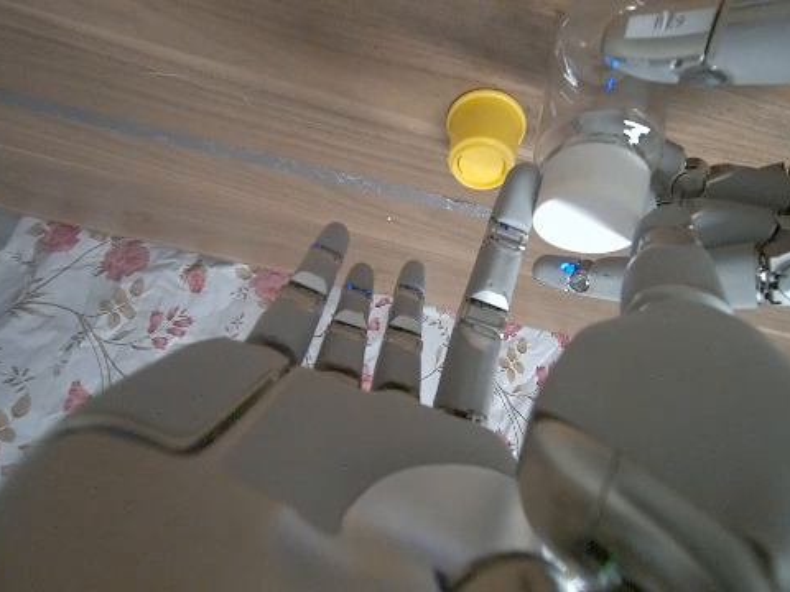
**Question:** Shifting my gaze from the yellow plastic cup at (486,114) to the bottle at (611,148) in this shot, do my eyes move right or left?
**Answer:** right

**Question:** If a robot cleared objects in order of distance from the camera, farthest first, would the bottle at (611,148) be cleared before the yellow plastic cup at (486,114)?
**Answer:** no

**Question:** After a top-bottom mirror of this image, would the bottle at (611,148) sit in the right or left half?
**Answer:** right

